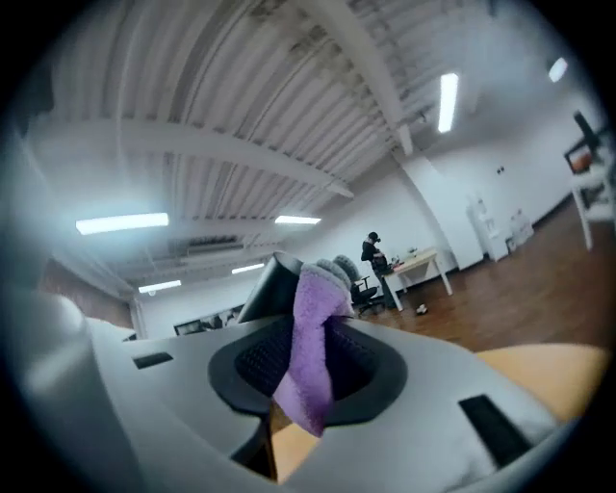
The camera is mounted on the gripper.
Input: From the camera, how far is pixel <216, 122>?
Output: 112.8 cm, roughly.
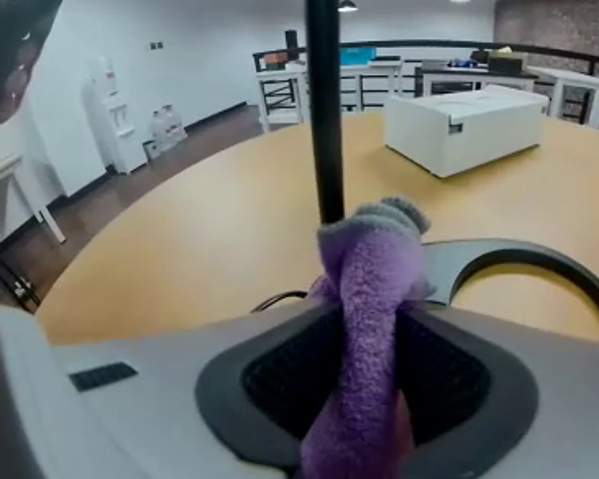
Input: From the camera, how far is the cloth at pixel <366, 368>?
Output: 9.1 cm, roughly.
